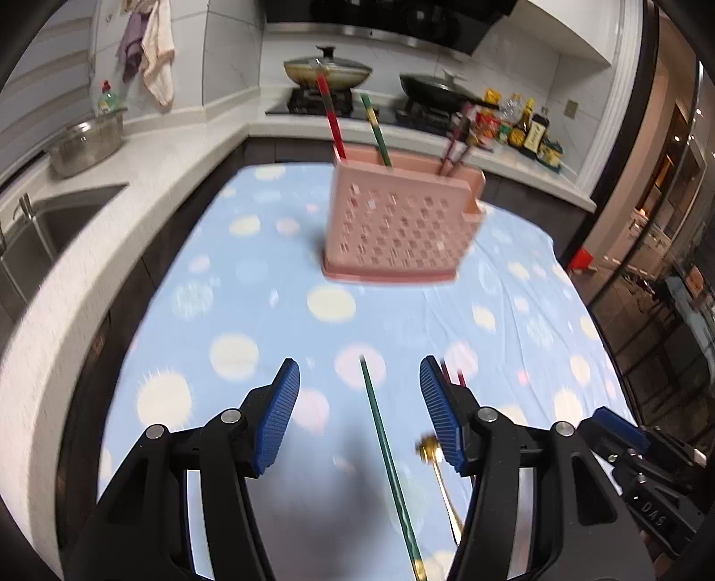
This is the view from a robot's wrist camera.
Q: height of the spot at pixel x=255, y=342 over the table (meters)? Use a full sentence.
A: Measured up from the table, the spot at pixel x=255, y=342 is at 0.000 m.
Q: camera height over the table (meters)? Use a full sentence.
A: The lens's height over the table is 0.234 m.
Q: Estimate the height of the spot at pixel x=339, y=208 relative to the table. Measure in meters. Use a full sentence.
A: The spot at pixel x=339, y=208 is 0.093 m above the table.
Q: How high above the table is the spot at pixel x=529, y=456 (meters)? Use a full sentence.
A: Relative to the table, the height of the spot at pixel x=529, y=456 is 0.165 m.
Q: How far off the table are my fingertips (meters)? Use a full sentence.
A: The fingertips are 0.116 m off the table.
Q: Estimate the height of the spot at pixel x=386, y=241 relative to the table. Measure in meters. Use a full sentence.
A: The spot at pixel x=386, y=241 is 0.060 m above the table.
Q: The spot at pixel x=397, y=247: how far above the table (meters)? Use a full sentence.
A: The spot at pixel x=397, y=247 is 0.053 m above the table.
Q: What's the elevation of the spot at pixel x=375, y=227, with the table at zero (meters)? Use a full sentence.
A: Relative to the table, the height of the spot at pixel x=375, y=227 is 0.077 m.
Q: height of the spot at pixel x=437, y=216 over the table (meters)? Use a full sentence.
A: Relative to the table, the height of the spot at pixel x=437, y=216 is 0.097 m.
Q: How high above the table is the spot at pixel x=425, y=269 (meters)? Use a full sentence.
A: The spot at pixel x=425, y=269 is 0.020 m above the table.
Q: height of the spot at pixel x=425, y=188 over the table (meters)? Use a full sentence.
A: Measured up from the table, the spot at pixel x=425, y=188 is at 0.130 m.
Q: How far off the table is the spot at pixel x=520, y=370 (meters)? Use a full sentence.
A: The spot at pixel x=520, y=370 is 0.000 m above the table.
